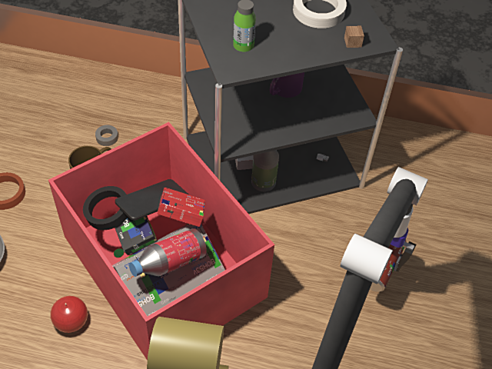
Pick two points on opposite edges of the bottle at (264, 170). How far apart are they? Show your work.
Real size: about 5.9 cm
Endpoints: (252, 169), (276, 171)
Size in the image = sqrt((276 - 252)^2 + (171 - 169)^2) = 24 px
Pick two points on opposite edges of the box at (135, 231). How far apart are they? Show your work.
Real size: about 7.4 cm
Endpoints: (119, 240), (150, 225)
Size in the image = sqrt((150 - 119)^2 + (240 - 225)^2) = 34 px
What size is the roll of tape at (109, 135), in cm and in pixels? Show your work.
Real size: about 5.8 cm
Endpoints: (95, 135), (118, 135)
Size in the image = 118 - 95 = 23 px
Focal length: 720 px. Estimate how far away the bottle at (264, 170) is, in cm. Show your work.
Depth = focal length * real size / size in the image = 720 * 5.9 / 24 = 177.0 cm
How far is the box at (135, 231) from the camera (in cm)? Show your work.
Depth = focal length * real size / size in the image = 720 * 7.4 / 34 = 156.7 cm
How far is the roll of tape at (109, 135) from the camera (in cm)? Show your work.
Depth = focal length * real size / size in the image = 720 * 5.8 / 23 = 181.6 cm
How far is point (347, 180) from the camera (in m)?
1.821
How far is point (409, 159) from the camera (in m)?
1.885
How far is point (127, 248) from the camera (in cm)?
153.2
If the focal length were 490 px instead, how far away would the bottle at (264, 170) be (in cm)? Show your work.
Depth = focal length * real size / size in the image = 490 * 5.9 / 24 = 120.5 cm
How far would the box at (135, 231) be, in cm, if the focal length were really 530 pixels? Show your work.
Depth = focal length * real size / size in the image = 530 * 7.4 / 34 = 115.4 cm
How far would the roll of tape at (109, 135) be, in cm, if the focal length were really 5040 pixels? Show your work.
Depth = focal length * real size / size in the image = 5040 * 5.8 / 23 = 1271.0 cm
